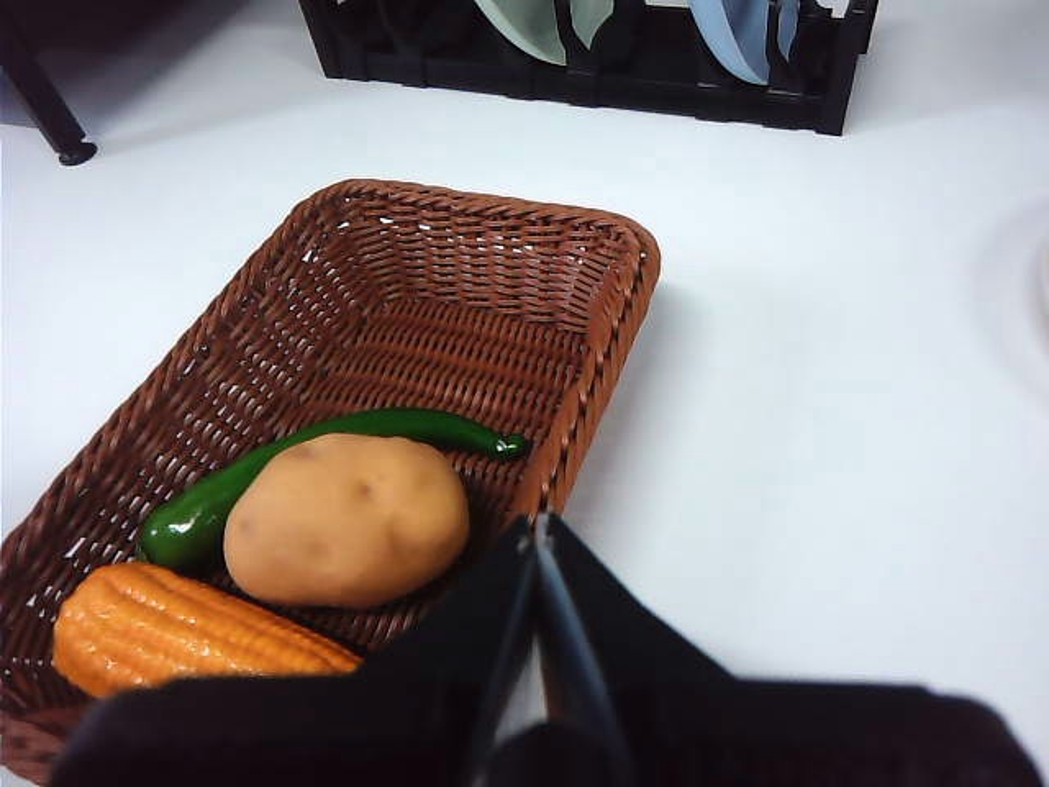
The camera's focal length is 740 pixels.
estimated width of the potato @ x=351, y=520 = 8.5 cm.
the corn @ x=140, y=623 to the brown wicker basket @ x=494, y=310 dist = 21.9 cm.
